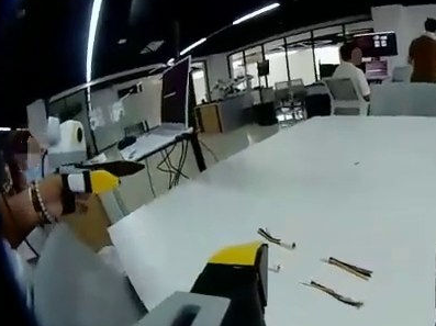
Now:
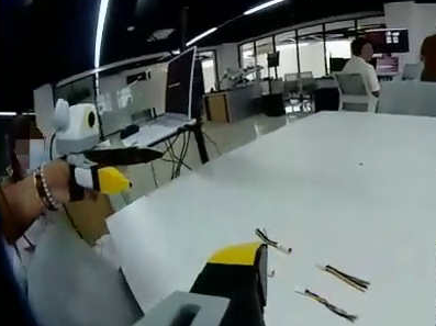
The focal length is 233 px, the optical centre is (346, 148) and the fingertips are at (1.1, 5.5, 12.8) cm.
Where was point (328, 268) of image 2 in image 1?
[331, 260]
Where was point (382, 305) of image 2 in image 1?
[385, 293]
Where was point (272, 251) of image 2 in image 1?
[275, 249]
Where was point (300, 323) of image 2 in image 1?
[307, 313]
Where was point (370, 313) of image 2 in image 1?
[374, 300]
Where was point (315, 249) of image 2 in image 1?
[317, 243]
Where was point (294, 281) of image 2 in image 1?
[299, 274]
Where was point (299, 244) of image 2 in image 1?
[301, 239]
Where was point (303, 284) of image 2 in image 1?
[308, 276]
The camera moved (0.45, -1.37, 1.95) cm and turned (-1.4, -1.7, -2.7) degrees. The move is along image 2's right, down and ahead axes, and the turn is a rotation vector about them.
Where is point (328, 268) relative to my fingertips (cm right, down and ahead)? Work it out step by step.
In image 1: (331, 260)
Lens distortion: too large to triangulate
Estimated depth ≈ 29.7 cm
Right of the camera ≈ -2.6 cm
Down from the camera ≈ 17.0 cm
Offset = (right, down, depth) - fingertips = (-2.6, 17.0, 29.7) - (1.1, 5.5, 12.8) = (-3.7, 11.5, 16.9) cm
If I closed now, would that point be between the fingertips? no
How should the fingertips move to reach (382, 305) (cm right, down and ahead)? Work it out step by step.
In image 1: (385, 293)
Lens distortion: too large to triangulate
Estimated depth ≈ 23.3 cm
Right of the camera ≈ 4.3 cm
Down from the camera ≈ 19.1 cm
Offset = (right, down, depth) - fingertips = (4.3, 19.1, 23.3) - (1.1, 5.5, 12.8) = (3.2, 13.6, 10.5) cm
If I closed now, would that point be between the fingertips? no
